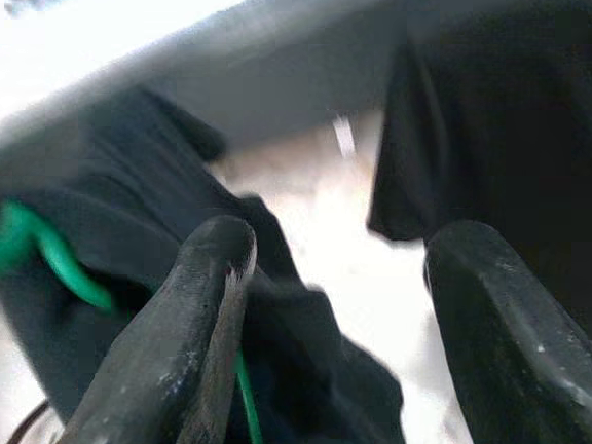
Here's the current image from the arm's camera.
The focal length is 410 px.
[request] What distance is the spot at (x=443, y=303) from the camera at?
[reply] 8.9 cm
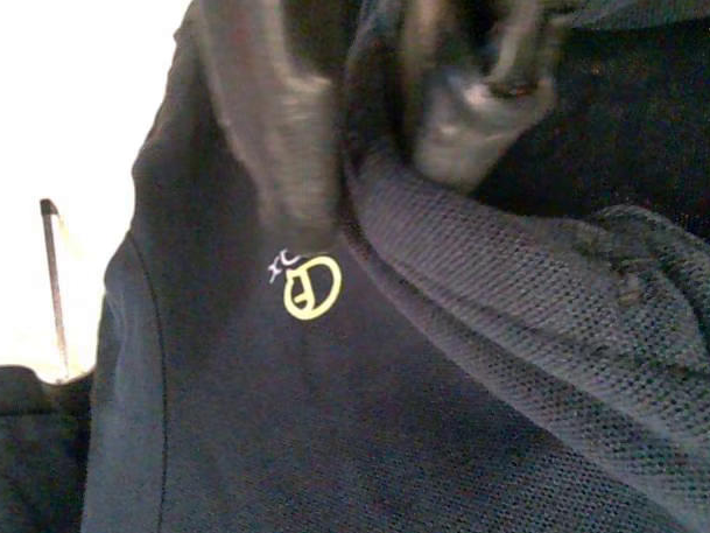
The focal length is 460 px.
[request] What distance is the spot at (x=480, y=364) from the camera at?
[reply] 7.4 cm
